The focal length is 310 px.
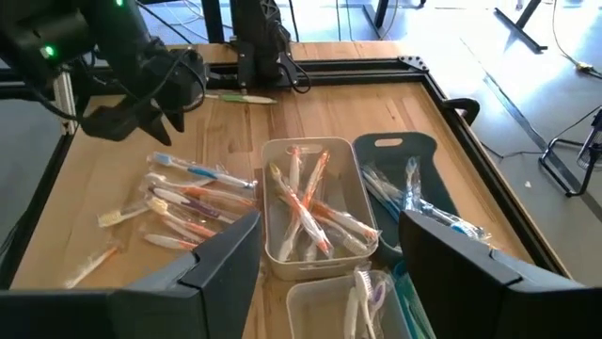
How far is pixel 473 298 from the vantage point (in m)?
0.07

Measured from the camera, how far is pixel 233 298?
0.07 m

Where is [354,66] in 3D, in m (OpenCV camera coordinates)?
(0.114, -0.248, 0.735)

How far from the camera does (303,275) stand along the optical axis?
0.37 metres

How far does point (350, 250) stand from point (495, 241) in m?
0.26

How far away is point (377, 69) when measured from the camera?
2.429 feet

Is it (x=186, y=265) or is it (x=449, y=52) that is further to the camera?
(x=449, y=52)

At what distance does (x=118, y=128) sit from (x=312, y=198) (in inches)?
10.09

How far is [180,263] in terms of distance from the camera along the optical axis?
6.7 centimetres

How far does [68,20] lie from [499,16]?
11.941 feet

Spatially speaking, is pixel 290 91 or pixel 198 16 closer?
pixel 290 91

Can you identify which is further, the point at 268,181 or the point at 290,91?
the point at 290,91

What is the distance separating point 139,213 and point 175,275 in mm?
451

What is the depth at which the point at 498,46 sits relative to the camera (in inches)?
101.49

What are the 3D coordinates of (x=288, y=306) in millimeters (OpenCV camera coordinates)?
(-21, 151, 333)

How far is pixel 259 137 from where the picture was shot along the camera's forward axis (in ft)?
1.88

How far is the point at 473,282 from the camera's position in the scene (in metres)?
0.07
